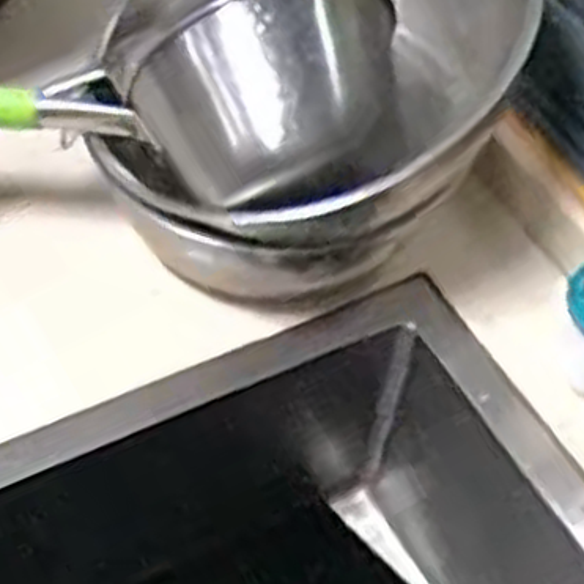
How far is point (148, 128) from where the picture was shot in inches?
23.71

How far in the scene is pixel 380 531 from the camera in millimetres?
804

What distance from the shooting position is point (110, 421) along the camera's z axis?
60.9 cm

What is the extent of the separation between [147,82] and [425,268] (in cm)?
22.3

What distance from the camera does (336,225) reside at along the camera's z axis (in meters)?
0.580

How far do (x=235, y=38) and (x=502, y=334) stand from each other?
9.86 inches

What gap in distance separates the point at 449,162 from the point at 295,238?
0.283 ft

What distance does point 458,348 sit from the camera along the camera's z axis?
0.677 metres

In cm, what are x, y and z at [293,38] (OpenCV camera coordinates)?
(0.0, -11.8, 54.8)

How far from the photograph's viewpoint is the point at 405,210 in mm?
597

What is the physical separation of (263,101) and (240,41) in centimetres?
3.0

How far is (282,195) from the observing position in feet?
1.881

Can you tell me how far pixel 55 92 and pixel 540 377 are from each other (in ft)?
1.052

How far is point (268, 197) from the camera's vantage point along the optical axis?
22.54 inches

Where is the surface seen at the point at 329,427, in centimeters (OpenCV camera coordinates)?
(2.6, 9.2, 76.1)

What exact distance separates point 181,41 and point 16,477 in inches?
9.40

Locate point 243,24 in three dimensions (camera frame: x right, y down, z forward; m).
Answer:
(-0.024, -0.124, 0.543)

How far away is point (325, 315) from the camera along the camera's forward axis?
2.199 ft
